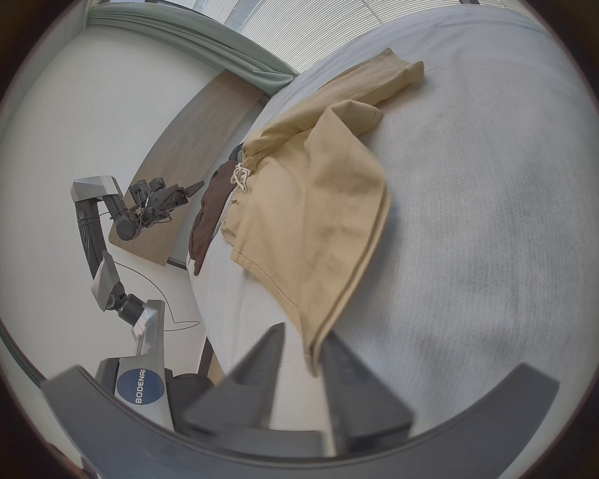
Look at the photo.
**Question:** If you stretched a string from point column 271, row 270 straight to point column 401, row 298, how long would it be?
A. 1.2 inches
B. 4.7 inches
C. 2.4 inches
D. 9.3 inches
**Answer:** B

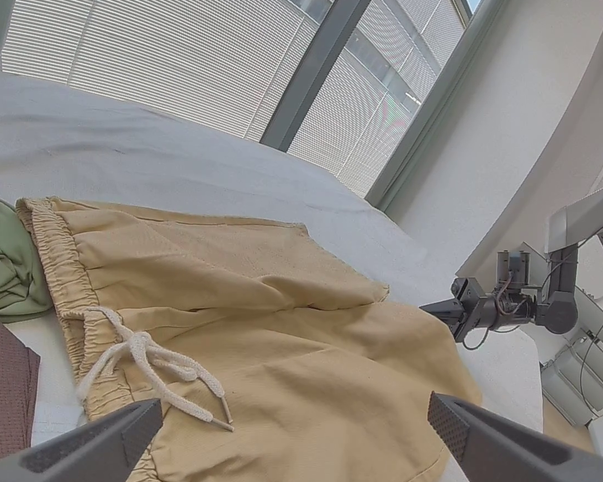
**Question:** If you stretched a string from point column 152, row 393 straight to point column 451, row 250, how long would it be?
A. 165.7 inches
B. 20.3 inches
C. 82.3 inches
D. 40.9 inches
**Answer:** C

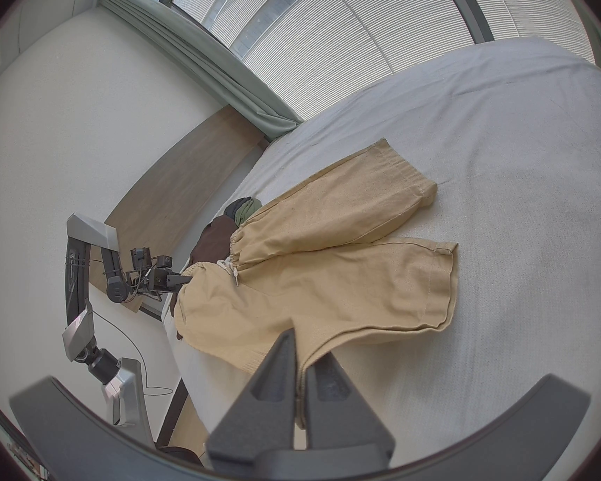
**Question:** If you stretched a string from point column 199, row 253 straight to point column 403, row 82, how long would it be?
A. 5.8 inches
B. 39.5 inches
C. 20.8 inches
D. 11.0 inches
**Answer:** B

